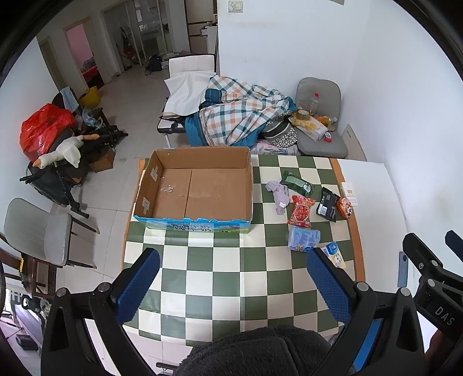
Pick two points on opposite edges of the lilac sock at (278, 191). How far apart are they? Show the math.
Physical size ≈ 10.3 cm
Edge pixels: (273, 180), (285, 208)
Apparent size = √((285 − 273)² + (208 − 180)²) = 30 px
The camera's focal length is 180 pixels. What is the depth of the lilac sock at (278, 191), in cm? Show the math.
Distance from the camera = focal length × physical size ÷ apparent size = 180 × 10.3 ÷ 30 = 61.8 cm
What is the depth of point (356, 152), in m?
1.003
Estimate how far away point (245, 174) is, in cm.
63.8
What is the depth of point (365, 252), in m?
0.496
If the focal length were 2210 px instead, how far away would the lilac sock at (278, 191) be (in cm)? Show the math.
Distance from the camera = focal length × physical size ÷ apparent size = 2210 × 10.3 ÷ 30 = 758.8 cm
